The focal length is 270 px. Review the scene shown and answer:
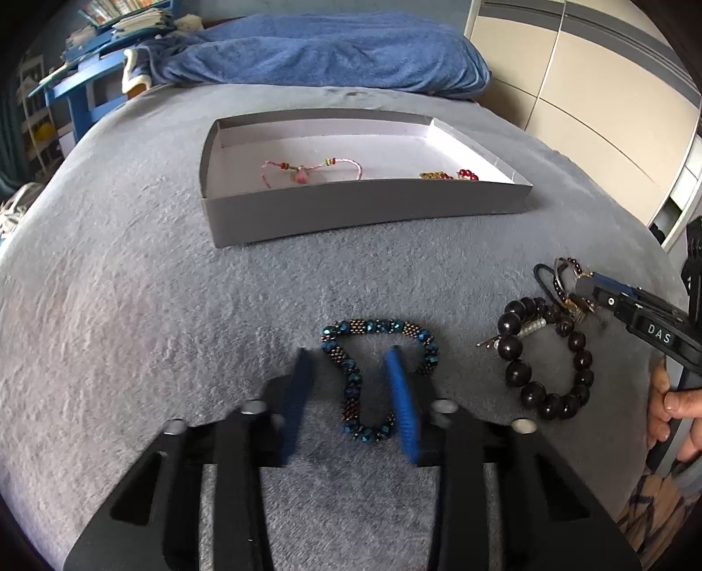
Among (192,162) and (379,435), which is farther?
(192,162)

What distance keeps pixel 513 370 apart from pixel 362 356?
0.257ft

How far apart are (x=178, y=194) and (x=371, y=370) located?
0.705 feet

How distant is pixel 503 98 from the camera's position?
1194 millimetres

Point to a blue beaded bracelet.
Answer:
[351,387]

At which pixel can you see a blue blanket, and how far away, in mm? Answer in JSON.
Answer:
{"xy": [329, 57], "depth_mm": 670}

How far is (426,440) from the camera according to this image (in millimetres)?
65

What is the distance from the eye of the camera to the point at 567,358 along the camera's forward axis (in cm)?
13.3

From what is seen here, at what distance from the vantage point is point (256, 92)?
49.4 cm

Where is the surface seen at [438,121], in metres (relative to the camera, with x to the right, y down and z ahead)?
(0.125, -0.240, 0.316)

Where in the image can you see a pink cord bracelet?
(307, 169)

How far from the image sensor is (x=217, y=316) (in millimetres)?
126

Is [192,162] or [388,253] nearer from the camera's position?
[388,253]

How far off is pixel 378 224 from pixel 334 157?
11.8 centimetres

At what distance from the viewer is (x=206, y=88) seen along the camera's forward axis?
1.872ft

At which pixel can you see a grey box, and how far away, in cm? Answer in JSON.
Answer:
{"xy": [351, 211], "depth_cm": 16.8}

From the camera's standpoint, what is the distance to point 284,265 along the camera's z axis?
0.153 metres

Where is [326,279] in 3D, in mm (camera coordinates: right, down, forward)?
(-13, -6, 151)

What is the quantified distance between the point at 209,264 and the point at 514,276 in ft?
0.687

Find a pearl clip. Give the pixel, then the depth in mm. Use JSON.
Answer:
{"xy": [533, 327], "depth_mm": 146}

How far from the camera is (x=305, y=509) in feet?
0.248

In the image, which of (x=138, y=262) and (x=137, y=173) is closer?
(x=138, y=262)
